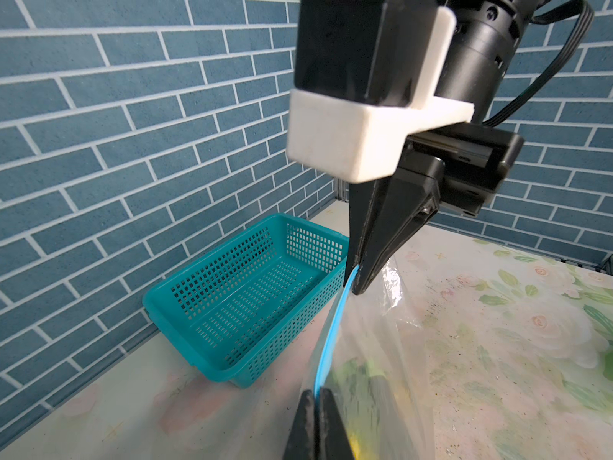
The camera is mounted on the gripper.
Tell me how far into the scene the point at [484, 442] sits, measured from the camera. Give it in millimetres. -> 316 mm
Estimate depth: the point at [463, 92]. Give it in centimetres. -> 12.1 cm
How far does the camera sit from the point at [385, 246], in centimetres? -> 13.1 cm
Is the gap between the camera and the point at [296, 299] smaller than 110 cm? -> yes
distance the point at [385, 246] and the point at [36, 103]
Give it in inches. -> 18.8 in
